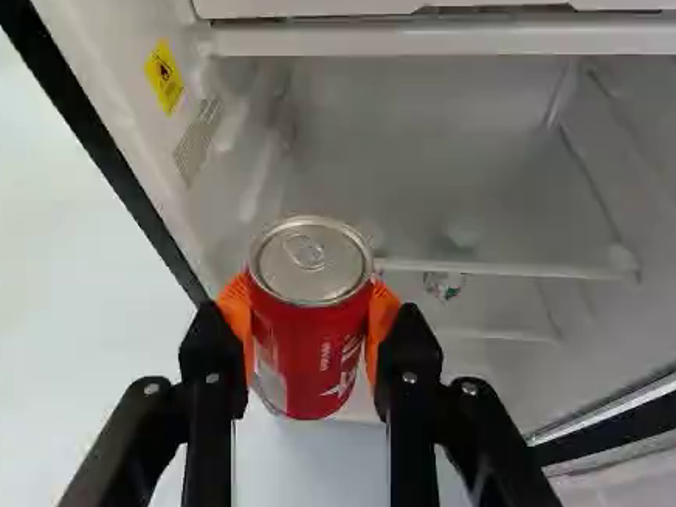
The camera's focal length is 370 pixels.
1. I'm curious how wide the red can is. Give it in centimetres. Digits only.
4.1
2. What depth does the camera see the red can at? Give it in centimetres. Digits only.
14.1
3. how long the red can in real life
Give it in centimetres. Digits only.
8.8
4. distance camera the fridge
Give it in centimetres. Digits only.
20.3
